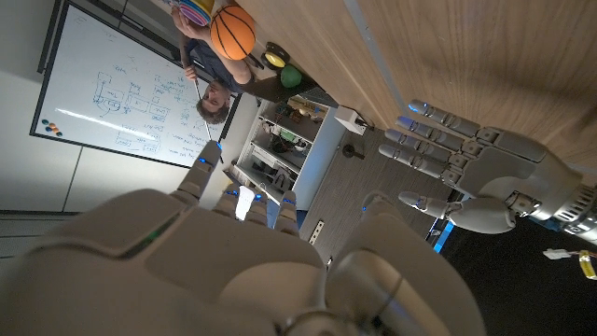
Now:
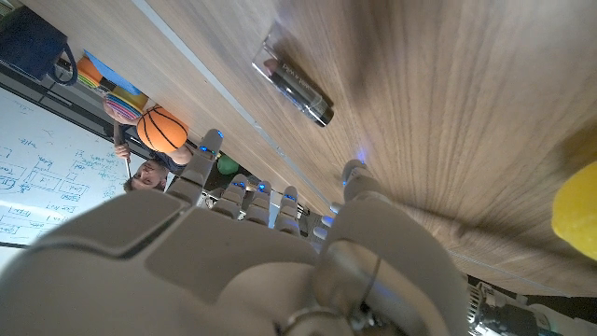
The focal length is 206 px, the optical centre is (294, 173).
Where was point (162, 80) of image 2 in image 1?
out of view
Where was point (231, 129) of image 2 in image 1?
[312, 12]
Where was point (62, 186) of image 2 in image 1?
[150, 108]
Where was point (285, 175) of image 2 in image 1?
[361, 75]
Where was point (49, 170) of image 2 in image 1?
[139, 94]
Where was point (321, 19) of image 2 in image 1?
out of view
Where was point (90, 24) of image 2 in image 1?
out of view
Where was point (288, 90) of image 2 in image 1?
out of view
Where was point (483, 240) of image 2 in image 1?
out of view
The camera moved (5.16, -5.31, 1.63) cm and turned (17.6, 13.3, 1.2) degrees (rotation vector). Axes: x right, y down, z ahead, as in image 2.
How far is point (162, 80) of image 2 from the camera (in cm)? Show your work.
In image 1: out of view, so can't triangulate
Depth ≈ 30.4 cm
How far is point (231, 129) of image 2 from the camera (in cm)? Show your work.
In image 1: (312, 12)
Lens distortion: small, but non-square pixels can throw off triangulation
Depth ≈ 36.6 cm
